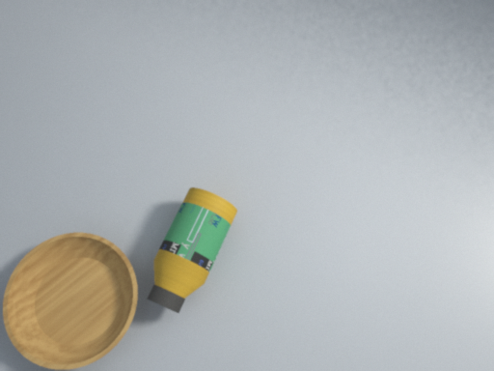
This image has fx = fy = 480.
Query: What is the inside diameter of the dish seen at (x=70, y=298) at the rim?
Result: 108 mm
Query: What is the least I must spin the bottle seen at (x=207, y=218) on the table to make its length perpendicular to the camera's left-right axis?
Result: 24°
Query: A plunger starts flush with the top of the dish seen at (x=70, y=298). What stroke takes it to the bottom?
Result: 18 mm
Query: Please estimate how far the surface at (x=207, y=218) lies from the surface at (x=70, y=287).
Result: 143 mm
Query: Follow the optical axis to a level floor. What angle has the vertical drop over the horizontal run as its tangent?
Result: 71°
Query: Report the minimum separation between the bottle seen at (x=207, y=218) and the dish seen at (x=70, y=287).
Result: 9 mm
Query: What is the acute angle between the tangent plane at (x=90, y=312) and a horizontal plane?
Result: 0°
